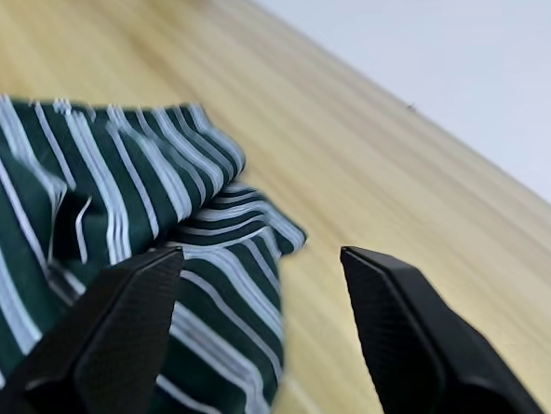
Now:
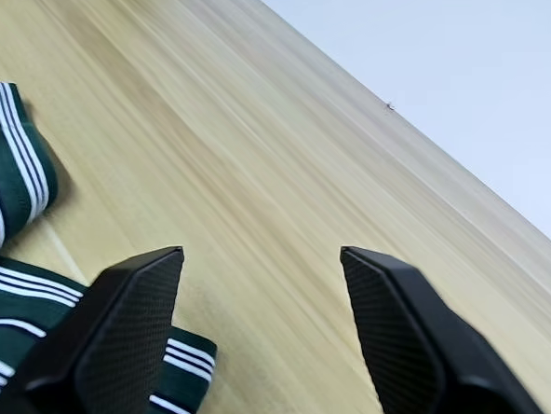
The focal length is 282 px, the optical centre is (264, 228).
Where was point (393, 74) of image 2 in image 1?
[412, 74]
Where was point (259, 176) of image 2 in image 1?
[293, 165]
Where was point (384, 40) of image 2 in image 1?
[402, 43]
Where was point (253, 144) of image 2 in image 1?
[285, 139]
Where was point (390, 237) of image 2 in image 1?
[416, 218]
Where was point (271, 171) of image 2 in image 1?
[303, 161]
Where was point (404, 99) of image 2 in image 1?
[424, 97]
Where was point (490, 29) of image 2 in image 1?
[506, 25]
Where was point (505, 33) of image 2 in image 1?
[521, 28]
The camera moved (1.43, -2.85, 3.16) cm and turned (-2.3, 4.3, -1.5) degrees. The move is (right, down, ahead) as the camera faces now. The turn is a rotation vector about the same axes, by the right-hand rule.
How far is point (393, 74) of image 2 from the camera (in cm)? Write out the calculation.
In image 1: (412, 74)
Lens distortion: small
With the camera's turn undone = (412, 74) rotated by (2.3, -4.3, 1.5) degrees = (393, 69)
Shift in y = 69 - 74 = -5 px, too small to triangulate
Depth by eye ~ 60.2 cm
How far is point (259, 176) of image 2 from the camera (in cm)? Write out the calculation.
In image 1: (293, 165)
Lens distortion: small
With the camera's turn undone = (293, 165) rotated by (2.3, -4.3, 1.5) degrees = (274, 154)
Shift in y = 154 - 176 = -22 px
Pixels from centre = 154 - 228 = -74 px
Depth = (focal length * move down - pixels from centre * move ahead) / shift = (282 * (-2.85) - (-74) * 3.16) / (-22) = (-803.7 - (-233.84)) / (-22) = -569.86 / (-22) = 25.9 cm
